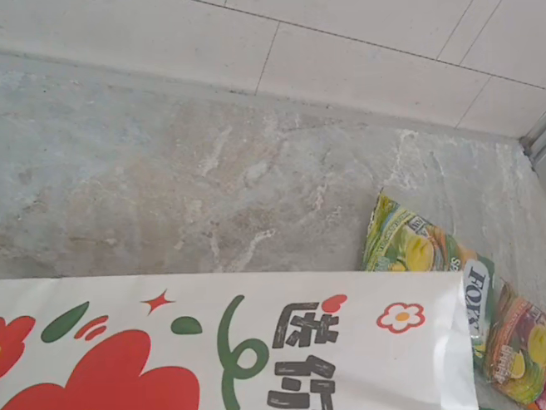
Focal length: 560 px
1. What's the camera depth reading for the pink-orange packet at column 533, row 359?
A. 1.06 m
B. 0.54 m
B.
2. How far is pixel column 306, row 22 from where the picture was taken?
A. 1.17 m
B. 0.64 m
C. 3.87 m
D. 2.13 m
B.
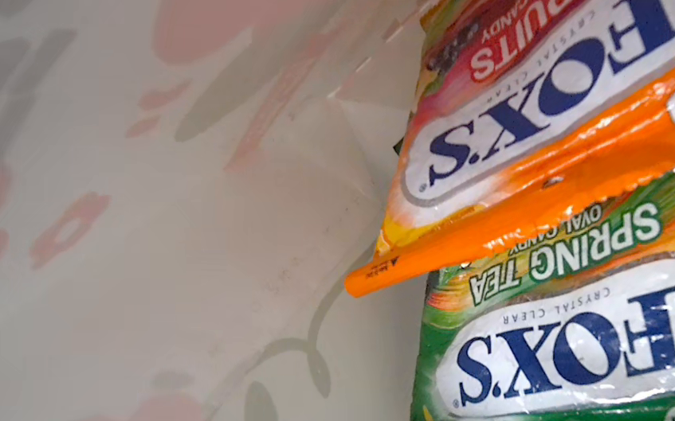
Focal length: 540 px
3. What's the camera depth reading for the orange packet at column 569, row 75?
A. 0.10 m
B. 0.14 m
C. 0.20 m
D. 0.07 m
B.
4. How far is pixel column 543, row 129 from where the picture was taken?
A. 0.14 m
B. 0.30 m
A.
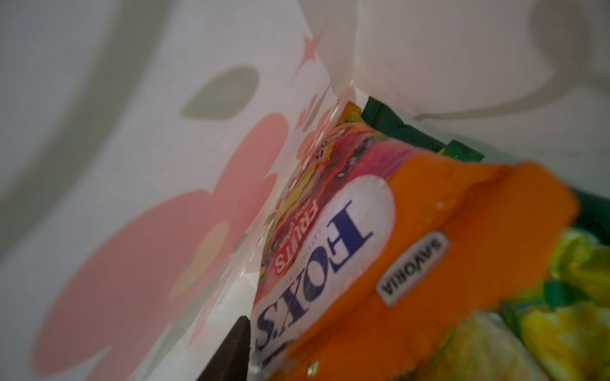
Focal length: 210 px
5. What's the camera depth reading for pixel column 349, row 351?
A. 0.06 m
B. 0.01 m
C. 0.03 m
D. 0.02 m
A.
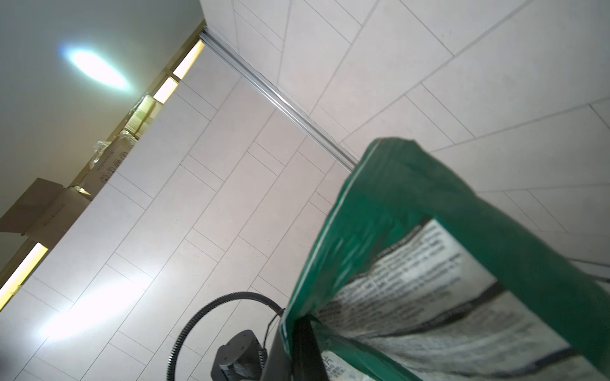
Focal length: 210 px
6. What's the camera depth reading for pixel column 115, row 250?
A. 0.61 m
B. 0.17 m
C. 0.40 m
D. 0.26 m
A.
